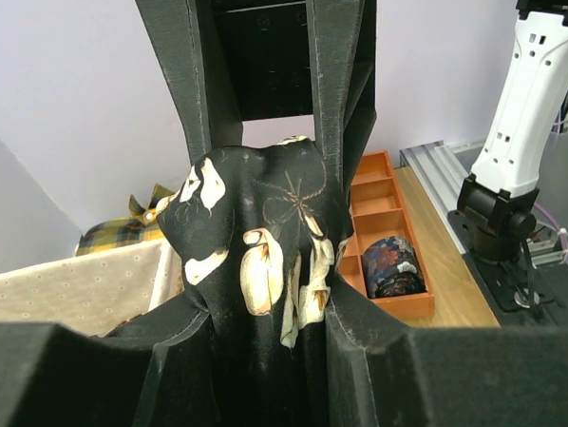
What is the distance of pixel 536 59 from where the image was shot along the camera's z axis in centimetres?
36.0

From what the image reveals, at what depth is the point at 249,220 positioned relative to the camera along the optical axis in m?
0.096

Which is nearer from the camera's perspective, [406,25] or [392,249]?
[392,249]

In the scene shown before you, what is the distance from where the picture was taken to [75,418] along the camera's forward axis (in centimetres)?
3.3

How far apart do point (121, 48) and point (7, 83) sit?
211mm

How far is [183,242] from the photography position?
9.7 centimetres

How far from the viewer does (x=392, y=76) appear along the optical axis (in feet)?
2.218

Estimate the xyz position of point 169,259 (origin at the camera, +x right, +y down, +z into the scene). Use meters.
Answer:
(-0.143, 0.057, 0.469)

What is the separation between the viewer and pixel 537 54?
358mm

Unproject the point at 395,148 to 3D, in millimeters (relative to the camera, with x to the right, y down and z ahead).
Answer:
(235, -136, 777)

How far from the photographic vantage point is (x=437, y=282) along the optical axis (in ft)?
1.791

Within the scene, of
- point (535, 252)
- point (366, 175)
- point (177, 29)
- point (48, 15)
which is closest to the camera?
point (177, 29)

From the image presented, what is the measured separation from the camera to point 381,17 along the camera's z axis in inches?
24.02

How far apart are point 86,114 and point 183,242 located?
0.704 meters

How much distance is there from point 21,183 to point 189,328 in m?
0.825

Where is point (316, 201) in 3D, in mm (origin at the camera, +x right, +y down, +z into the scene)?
(9, -3, 98)

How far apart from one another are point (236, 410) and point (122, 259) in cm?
46.0

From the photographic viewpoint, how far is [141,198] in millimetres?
805

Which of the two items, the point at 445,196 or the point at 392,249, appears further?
the point at 445,196

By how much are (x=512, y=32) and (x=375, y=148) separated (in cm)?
31.1

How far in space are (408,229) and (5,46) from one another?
2.318 feet

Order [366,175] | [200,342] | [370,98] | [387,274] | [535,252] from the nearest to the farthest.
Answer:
[200,342]
[370,98]
[387,274]
[535,252]
[366,175]

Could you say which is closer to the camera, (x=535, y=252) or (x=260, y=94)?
(x=260, y=94)
